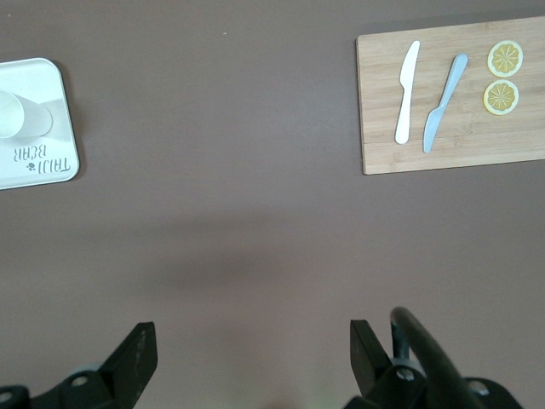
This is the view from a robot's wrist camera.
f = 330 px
[request] What depth does the camera see the spot at column 466, row 250 at?
[reply] About 61.5 centimetres.
[request] Camera distance of the spot at column 348, row 310?
[reply] Roughly 63.8 centimetres from the viewpoint.
[request] Give me the depth of the spot at column 406, row 140.
[reply] That's 57.8 centimetres.
[request] Tell me the distance from the camera to the spot at column 135, row 309.
[reply] It's roughly 65.1 centimetres from the lens.
[request] What's the z-distance of the spot at column 267, row 345 from the camera?
[reply] 65.3 centimetres from the camera.
[request] Which sits further from the lens, the spot at column 357, row 105 or the spot at column 370, row 351?
[reply] The farther one is the spot at column 357, row 105.
[request] Tell me the distance between the spot at column 466, row 250 and the spot at column 135, row 309.
[reply] It's about 64.9 centimetres.
[request] Give the 3D distance separating the spot at column 267, row 345 and the spot at column 370, row 351.
[reply] My estimate is 58.2 centimetres.
